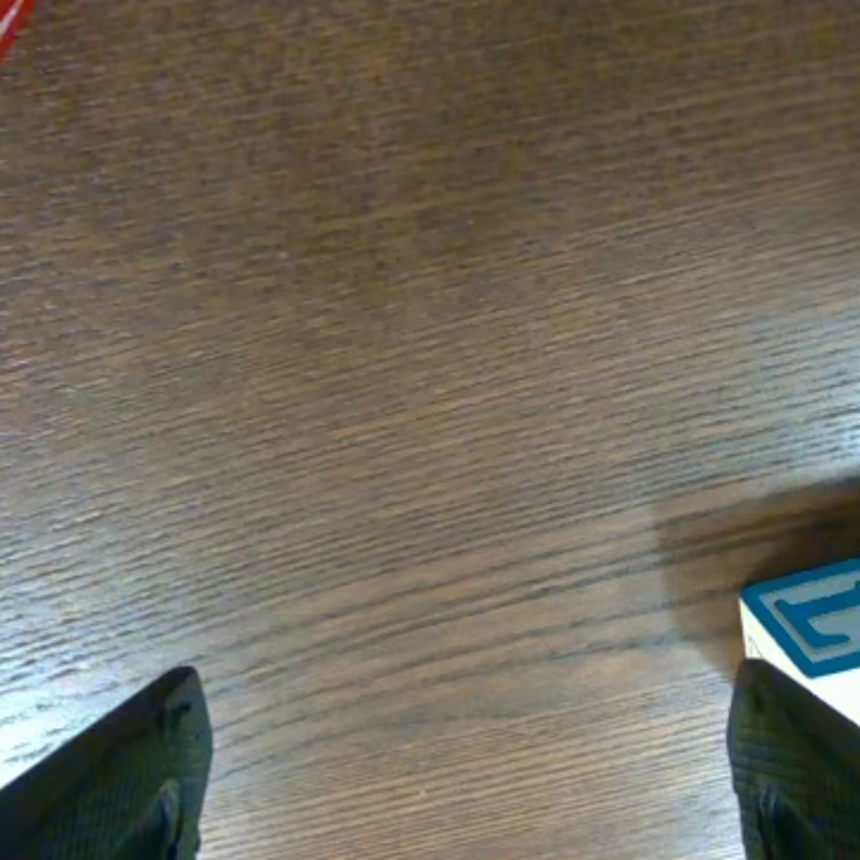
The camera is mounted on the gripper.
### State whether the blue-topped pale cube located at (846, 629) appears left or right of the gripper.
Right

### how far till the fingertips are even with the blue-topped pale cube located at (846, 629)
(Unit: mm)
Approx. 43 millimeters

